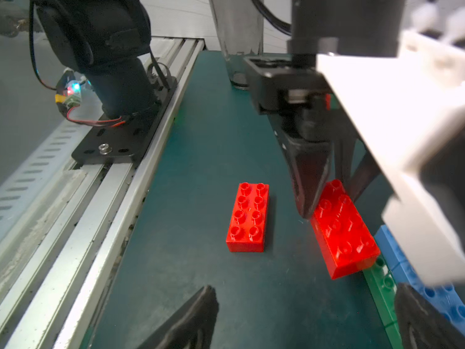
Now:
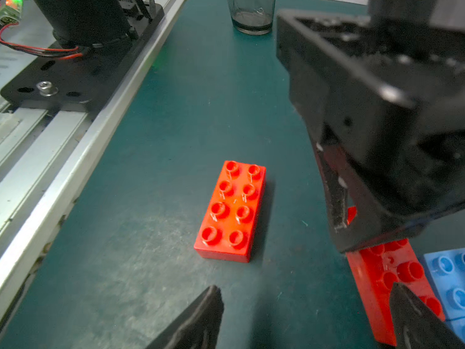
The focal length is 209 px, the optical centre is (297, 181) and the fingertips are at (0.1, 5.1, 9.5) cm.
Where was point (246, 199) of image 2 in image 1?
[257, 206]
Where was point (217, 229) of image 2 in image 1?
[241, 227]
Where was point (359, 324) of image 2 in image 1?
[345, 284]
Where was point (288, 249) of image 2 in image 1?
[290, 240]
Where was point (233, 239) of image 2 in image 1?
[252, 232]
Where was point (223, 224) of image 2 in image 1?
[244, 224]
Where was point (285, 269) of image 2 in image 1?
[289, 253]
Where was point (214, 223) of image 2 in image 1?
[237, 224]
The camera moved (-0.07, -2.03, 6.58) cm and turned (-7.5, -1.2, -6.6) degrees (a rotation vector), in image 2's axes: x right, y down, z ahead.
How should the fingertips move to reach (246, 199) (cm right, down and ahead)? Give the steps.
In image 1: (257, 206)
Lens distortion: small
Without the rotation = (257, 206) rotated by (7.5, 1.2, 6.6) degrees = (261, 174)
Disparity in y = 174 - 199 = -25 px
Pixels from centre = 174 - 181 = -7 px
Depth = (focal length * move down - pixels from centre * move ahead) / disparity = (209 * (-2.03) - (-7) * 6.58) / (-25) = (-424.27 - (-46.06)) / (-25) = -378.21 / (-25) = 15.1 cm
Right of the camera = (x - centre x) * depth / focal length = (246 - 297) * 15.1 / 209 = -3.7 cm
Down from the camera = (y - centre y) * depth / focal length = (199 - 181) * 15.1 / 209 = 1.3 cm
From the fingertips = (right, down, depth) - fingertips = (-3.7, 1.3, 15.1) - (0.1, 5.1, 9.5) = (-3.8, -3.8, 5.6) cm
Is that point where the fingertips would close? no
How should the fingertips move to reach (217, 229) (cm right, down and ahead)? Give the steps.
In image 1: (241, 227)
Lens distortion: small
Without the rotation = (241, 227) rotated by (7.5, 1.2, 6.6) degrees = (243, 193)
Disparity in y = 193 - 229 = -36 px
Pixels from centre = 193 - 181 = 12 px
Depth = (focal length * move down - pixels from centre * move ahead) / disparity = (209 * (-2.03) - 12 * 6.58) / (-36) = (-424.27 - 78.96) / (-36) = -503.23 / (-36) = 14.0 cm
Right of the camera ≈ -5.4 cm
Down from the camera ≈ 3.0 cm
From the fingertips = (right, down, depth) - fingertips = (-5.4, 3.0, 14.0) - (0.1, 5.1, 9.5) = (-5.5, -2.1, 4.5) cm
Is that point where the fingertips would close? no
